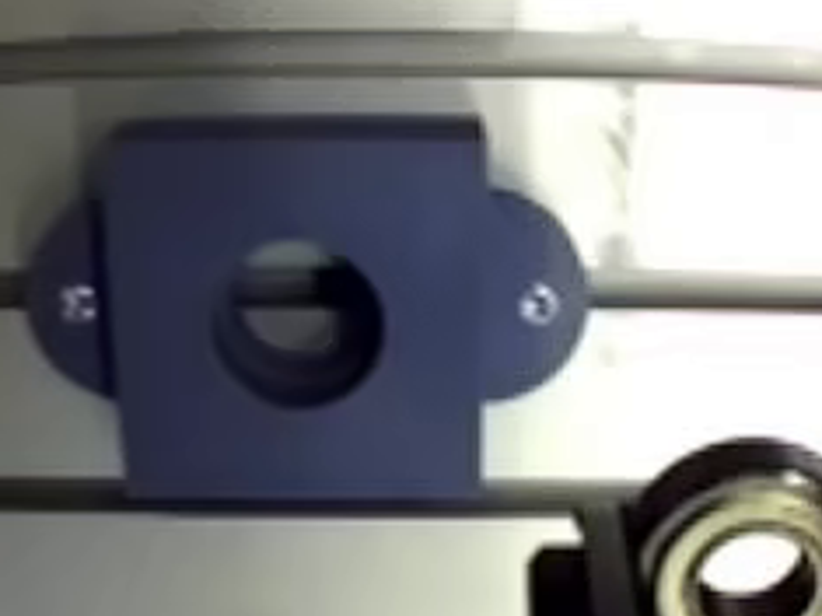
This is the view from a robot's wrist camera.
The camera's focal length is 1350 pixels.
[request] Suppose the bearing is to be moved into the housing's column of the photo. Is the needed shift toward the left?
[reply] Yes.
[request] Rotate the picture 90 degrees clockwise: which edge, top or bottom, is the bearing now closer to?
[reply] Bottom.
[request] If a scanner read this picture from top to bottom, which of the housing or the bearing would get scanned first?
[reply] The housing.
